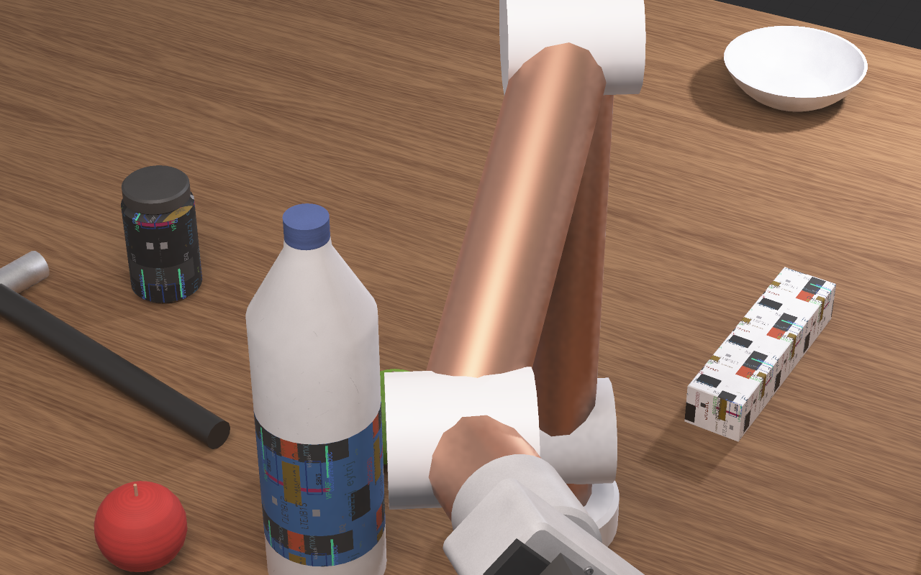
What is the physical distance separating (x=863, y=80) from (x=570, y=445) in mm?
769

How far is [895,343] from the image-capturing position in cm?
163.8

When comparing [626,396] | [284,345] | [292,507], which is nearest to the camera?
[284,345]

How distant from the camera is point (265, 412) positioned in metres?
1.30

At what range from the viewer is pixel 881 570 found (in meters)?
1.42

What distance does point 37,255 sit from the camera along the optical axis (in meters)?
1.70

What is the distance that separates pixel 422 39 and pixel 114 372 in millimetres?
631

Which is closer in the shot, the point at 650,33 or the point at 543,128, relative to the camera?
the point at 543,128

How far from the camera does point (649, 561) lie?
1.43 metres

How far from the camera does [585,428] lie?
1.37m

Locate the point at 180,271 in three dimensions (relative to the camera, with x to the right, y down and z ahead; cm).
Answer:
(-24.0, -1.4, 166.4)

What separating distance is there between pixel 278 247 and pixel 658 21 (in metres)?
0.56

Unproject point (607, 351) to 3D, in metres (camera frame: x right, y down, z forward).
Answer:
(0.124, 0.054, 1.631)

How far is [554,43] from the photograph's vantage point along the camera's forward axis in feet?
3.81

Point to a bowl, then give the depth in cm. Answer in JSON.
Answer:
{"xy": [794, 67], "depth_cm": 199.3}

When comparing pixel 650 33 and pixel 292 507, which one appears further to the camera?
pixel 650 33

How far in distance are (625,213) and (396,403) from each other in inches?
30.51

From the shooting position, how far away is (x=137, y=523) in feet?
4.55

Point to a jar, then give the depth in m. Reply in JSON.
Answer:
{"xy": [161, 234], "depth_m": 1.634}
